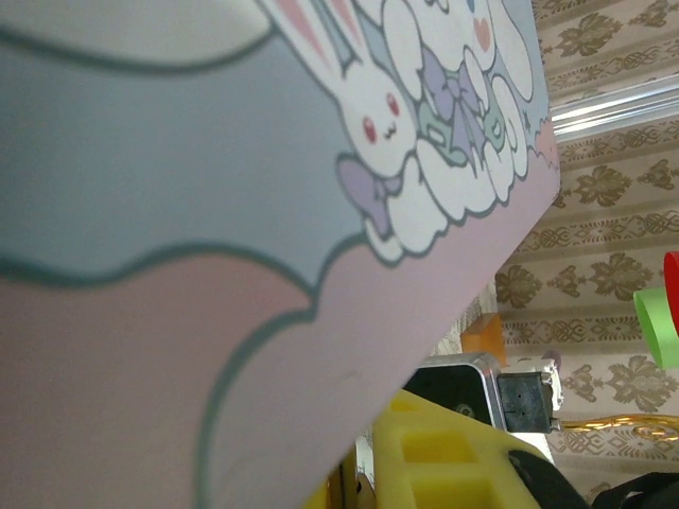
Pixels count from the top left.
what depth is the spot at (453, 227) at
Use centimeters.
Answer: ~7.3 cm
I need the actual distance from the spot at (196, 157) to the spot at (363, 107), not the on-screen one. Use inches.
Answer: ~1.1 in
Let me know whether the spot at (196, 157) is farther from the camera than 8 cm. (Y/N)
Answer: N
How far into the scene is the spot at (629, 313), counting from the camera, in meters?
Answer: ~0.547 m
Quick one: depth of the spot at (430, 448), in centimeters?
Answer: ~7.2 cm
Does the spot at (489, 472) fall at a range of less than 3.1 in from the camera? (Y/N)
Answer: Y
